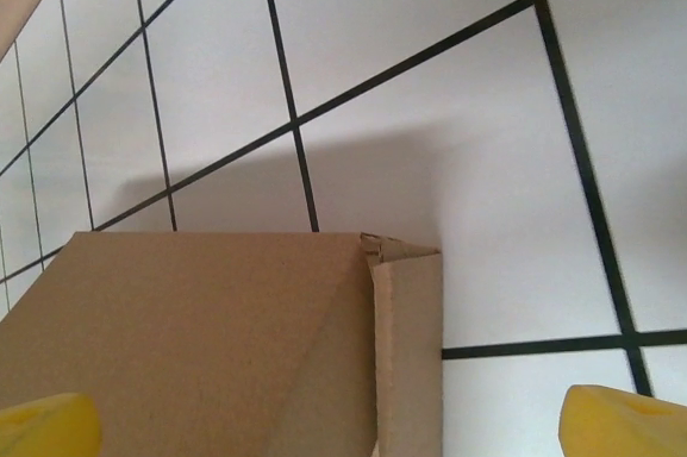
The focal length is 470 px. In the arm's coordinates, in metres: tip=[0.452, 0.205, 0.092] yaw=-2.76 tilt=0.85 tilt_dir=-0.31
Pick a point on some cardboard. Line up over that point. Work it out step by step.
Cardboard: at (219, 350)
Going straight down, the gripper lands at: (482, 353)
Error right in the image ≈ -0.047 m
Error up in the image ≈ 0.006 m
Image right, in the arm's axes = (cos(yaw), sin(yaw)) = (cos(-2.76), sin(-2.76)) = (-0.928, -0.372)
Image up, in the arm's axes = (-sin(yaw), cos(yaw)) = (0.372, -0.928)
Move = error right × image right + error up × image up = -0.047 × (-0.928, -0.372) + 0.006 × (0.372, -0.928) = (0.046, 0.012) m
Target = tip + move = (0.452, 0.205) + (0.046, 0.012) = (0.498, 0.217) m
Length of the move = √(0.046² + 0.012²) = 0.048 m
Lined up already (within 0.02 m)? 0.048 ≥ 0.02, so no
